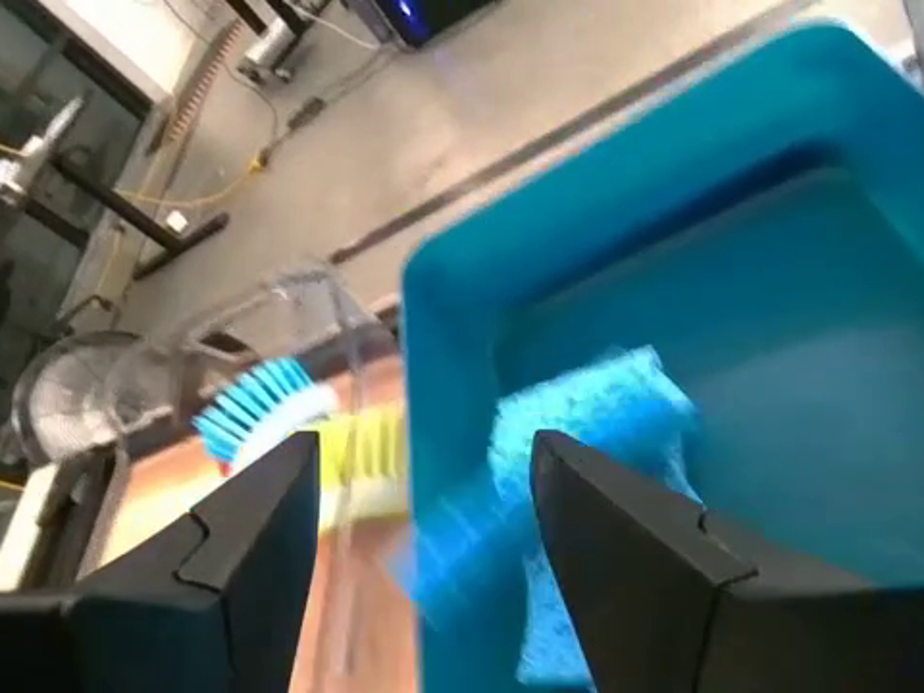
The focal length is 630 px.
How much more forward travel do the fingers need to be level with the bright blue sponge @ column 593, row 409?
The approach depth from the fingertips to the bright blue sponge @ column 593, row 409 is about 4.1in.
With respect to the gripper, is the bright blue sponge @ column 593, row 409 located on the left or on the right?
Relative to the end effector, the bright blue sponge @ column 593, row 409 falls on the right.
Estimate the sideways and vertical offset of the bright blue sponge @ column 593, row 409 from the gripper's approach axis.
To center the bright blue sponge @ column 593, row 409 on the tool axis, the gripper moves 2.6in right and 1.7in down.
